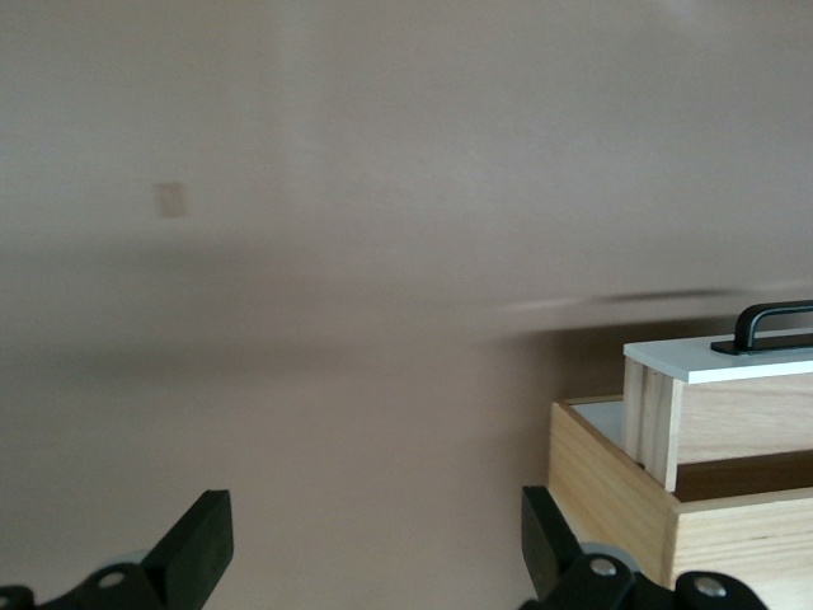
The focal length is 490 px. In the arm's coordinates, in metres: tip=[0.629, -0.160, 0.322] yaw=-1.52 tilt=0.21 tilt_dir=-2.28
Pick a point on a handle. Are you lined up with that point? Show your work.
Handle: at (743, 343)
Spot straight below the gripper: (349, 300)
Gap right in the image ≈ 0.295 m
Gap up in the image ≈ -0.019 m
Image right, in the arm's axes = (cos(yaw), sin(yaw)) = (cos(-1.52), sin(-1.52)) = (0.051, -0.999)
Image up, in the arm's axes = (-sin(yaw), cos(yaw)) = (0.999, 0.051)
Move = gap right * image right + gap up * image up = 0.295 * (0.051, -0.999) + (-0.019) * (0.999, 0.051) = (-0.004, -0.296) m
Target = tip + move = (0.629, -0.160) + (-0.004, -0.296) = (0.625, -0.456) m
Length of the move = sqrt((-0.004)^2 + (-0.296)^2) = 0.296 m
Lined up (within 0.02 m)? 0.296 >= 0.02, so no
